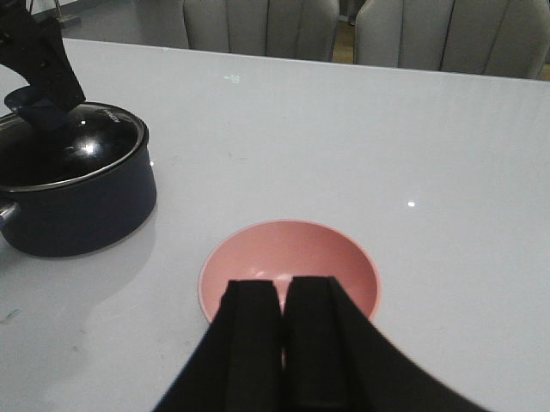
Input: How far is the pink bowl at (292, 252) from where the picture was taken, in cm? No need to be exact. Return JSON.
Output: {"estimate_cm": 38}
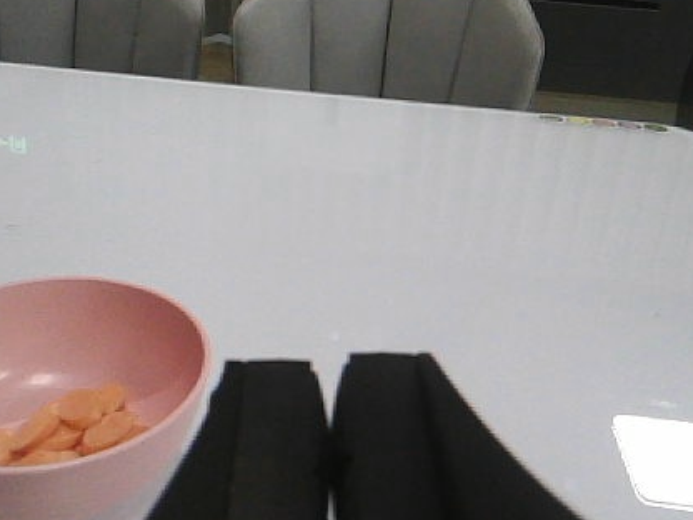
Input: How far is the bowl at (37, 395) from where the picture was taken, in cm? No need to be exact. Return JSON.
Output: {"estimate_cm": 38}
